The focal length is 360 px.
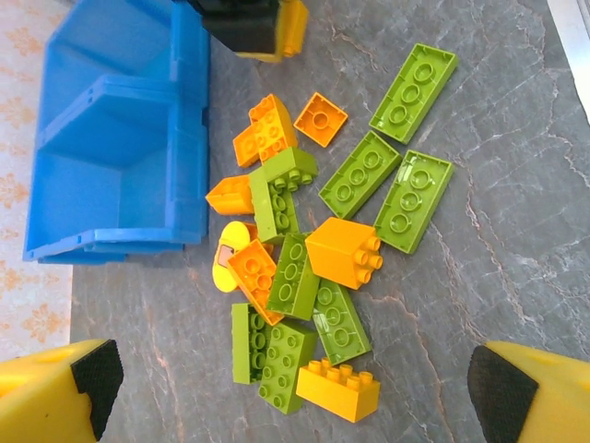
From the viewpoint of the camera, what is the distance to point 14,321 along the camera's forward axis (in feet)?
1.811

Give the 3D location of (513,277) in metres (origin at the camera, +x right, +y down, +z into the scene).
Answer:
(0.129, 0.032, 0.208)

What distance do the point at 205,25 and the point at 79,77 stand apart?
35.0cm

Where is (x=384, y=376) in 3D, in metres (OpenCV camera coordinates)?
(0.065, 0.106, 0.249)

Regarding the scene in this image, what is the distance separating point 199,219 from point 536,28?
30.7 cm

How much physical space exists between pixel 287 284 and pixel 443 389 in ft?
0.405

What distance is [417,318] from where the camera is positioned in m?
0.240

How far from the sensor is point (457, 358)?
0.221 meters

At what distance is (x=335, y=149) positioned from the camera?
300 mm

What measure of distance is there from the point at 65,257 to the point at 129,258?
82mm

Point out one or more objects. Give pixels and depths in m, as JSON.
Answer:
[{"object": "legos", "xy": [304, 268], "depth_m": 0.264}, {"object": "blue bin", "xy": [119, 166], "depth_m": 0.525}]

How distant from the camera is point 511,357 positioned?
0.257 feet

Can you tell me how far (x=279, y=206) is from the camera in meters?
0.312

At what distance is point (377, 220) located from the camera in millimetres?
253

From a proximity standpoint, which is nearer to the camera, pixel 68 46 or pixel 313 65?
pixel 313 65

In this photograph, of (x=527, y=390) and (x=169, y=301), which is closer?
(x=527, y=390)

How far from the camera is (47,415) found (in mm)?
67

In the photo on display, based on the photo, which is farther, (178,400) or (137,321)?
(137,321)
